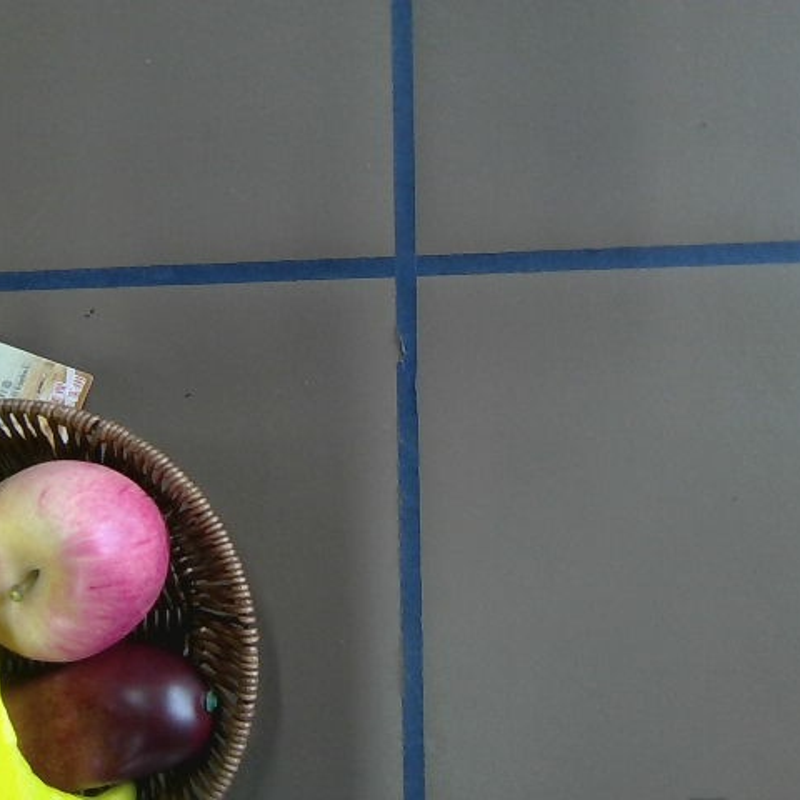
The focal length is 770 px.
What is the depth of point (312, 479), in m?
0.378
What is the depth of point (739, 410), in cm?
35.8
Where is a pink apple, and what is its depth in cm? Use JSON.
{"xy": [79, 542], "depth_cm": 30.2}
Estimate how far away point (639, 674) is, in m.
0.362
